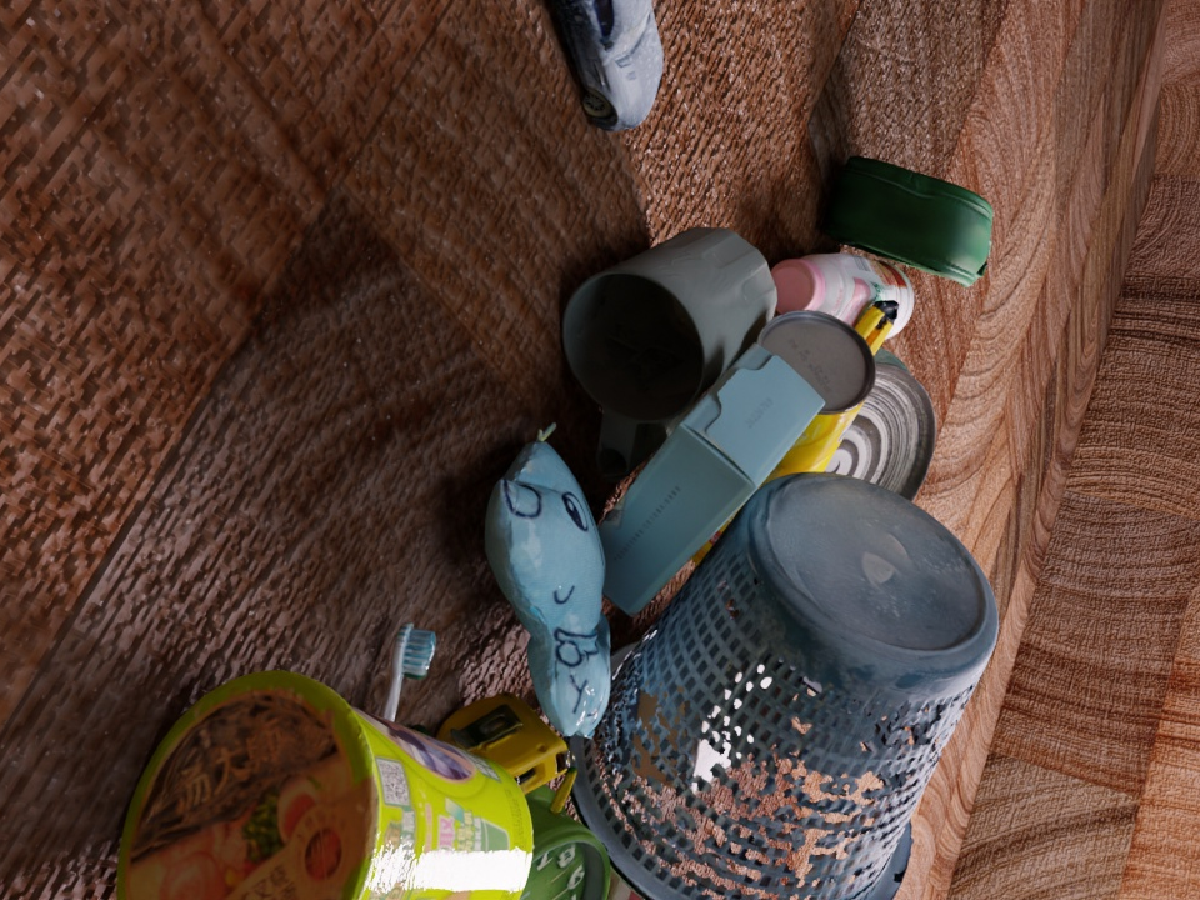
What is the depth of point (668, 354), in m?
0.596
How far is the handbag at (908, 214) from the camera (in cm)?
92.5
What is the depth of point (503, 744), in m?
0.557
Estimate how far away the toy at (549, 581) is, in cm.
58.5
